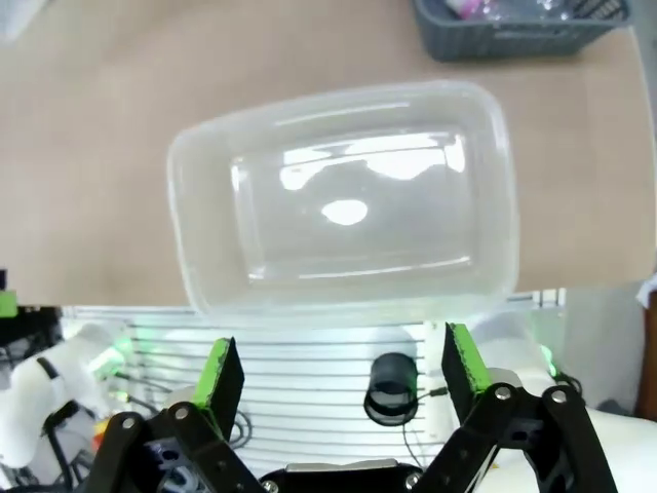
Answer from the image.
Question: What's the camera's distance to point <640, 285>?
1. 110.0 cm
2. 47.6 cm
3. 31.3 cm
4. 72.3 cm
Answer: 1

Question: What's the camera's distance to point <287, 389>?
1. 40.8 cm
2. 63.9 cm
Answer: 2

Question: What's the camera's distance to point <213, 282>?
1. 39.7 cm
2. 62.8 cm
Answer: 1

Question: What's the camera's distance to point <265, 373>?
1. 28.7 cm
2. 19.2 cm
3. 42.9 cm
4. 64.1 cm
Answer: 4

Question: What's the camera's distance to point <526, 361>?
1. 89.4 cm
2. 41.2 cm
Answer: 2

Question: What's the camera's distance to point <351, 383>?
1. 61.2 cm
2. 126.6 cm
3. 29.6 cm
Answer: 1

